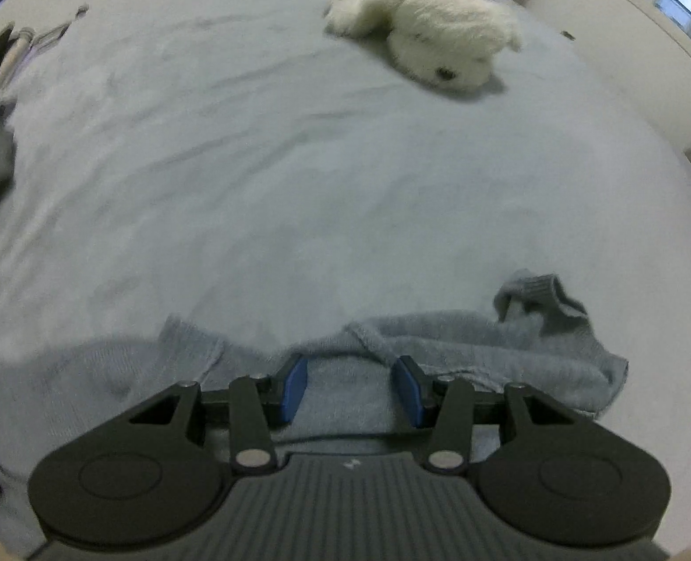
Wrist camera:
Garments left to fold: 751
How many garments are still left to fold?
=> 751 garments
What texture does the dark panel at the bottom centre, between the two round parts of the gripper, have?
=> Fine parallel ridges
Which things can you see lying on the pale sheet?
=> A plush toy, a grey garment and some partly visible items at the left edge
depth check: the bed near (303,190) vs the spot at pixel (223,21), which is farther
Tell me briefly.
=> I think the spot at pixel (223,21).
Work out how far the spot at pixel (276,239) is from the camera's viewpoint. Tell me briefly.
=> Around 7.3 inches.
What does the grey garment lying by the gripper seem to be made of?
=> It seems to be made of a soft knitted fabric.
